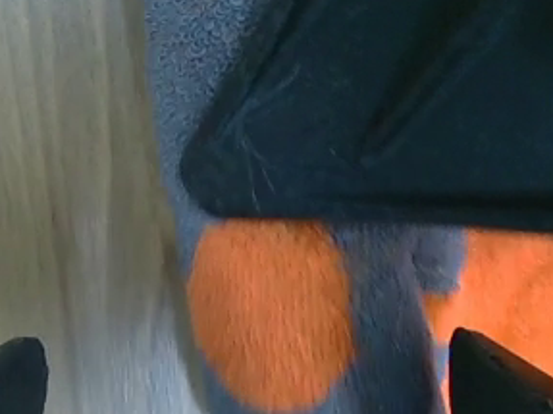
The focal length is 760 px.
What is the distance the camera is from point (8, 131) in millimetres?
153

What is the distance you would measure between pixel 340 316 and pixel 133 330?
0.057 meters

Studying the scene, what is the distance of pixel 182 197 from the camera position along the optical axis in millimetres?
138

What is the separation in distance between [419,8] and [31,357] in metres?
0.092

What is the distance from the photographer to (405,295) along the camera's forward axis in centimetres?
13.7

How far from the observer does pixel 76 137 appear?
15.5cm

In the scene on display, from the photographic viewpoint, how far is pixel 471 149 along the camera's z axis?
10.7cm

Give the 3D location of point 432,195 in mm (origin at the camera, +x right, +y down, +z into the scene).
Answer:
(23, -2, 113)

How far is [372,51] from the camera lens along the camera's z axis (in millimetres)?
109

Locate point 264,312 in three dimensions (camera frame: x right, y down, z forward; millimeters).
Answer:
(-2, 19, 133)

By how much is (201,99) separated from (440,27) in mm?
44

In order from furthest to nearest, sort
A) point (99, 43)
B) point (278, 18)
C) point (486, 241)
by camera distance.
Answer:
point (486, 241) → point (99, 43) → point (278, 18)

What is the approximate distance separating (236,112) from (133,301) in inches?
2.41

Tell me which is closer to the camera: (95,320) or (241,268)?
(241,268)

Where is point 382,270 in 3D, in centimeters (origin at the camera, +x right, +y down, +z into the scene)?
(1.8, 1.1, 13.3)

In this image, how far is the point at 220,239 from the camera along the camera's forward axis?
13.5 cm

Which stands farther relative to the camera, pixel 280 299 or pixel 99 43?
pixel 99 43

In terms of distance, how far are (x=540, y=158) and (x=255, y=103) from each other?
44 mm

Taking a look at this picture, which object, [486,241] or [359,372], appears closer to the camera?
[359,372]

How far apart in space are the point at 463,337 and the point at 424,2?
0.066 meters

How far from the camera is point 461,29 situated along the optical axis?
0.102m

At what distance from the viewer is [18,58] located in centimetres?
15.0

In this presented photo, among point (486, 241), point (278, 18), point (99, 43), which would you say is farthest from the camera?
point (486, 241)
